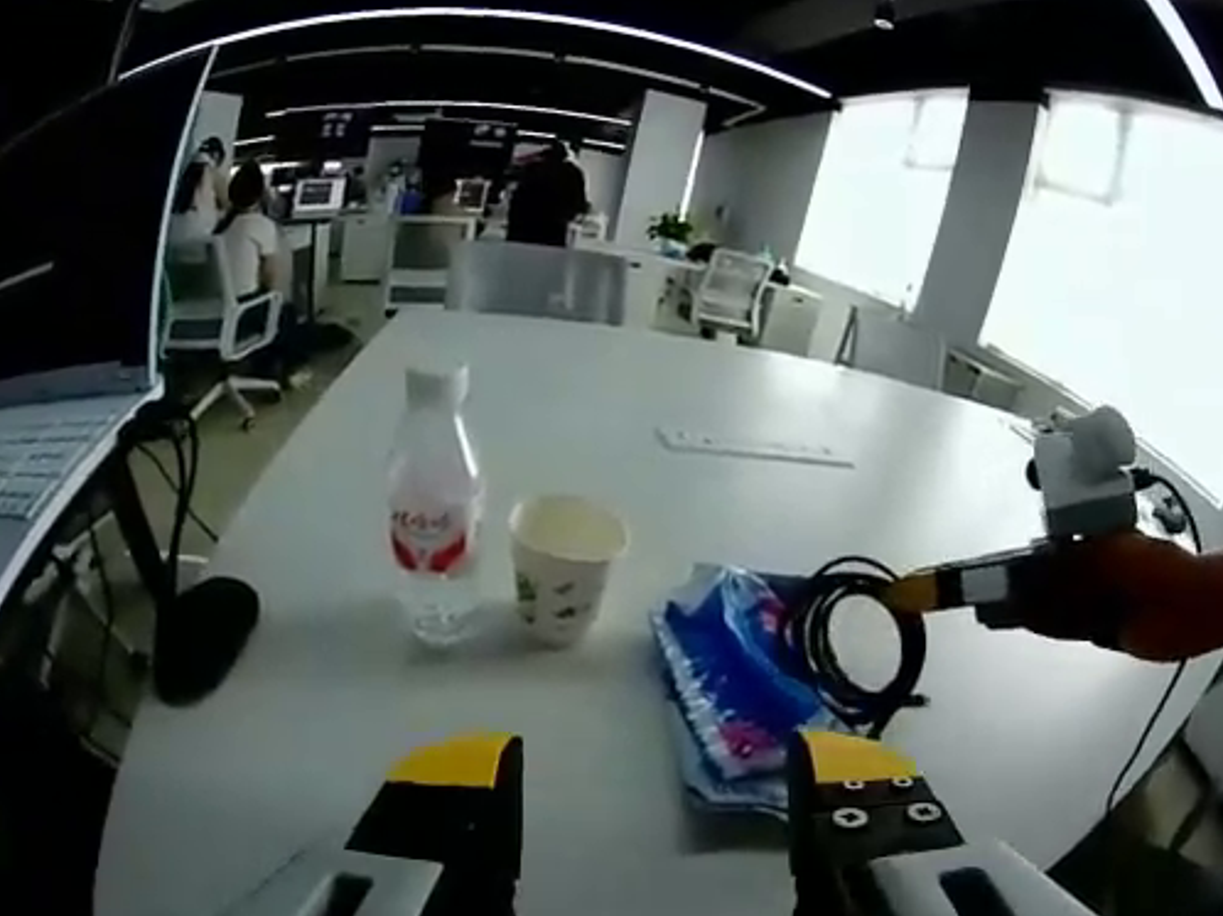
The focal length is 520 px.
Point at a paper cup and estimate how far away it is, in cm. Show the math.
Pixel: (561, 521)
Opposite edges: (568, 497), (568, 644)
Size in pixels = 644 - 497 = 147 px
Actual size ≈ 9.5 cm
Depth = focal length × actual size / size in pixels = 520 × 9.5 / 147 = 33.6 cm
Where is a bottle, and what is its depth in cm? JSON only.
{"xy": [435, 477], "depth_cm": 24.7}
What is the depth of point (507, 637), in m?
0.326
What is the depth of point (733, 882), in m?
0.213
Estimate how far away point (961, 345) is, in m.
2.682
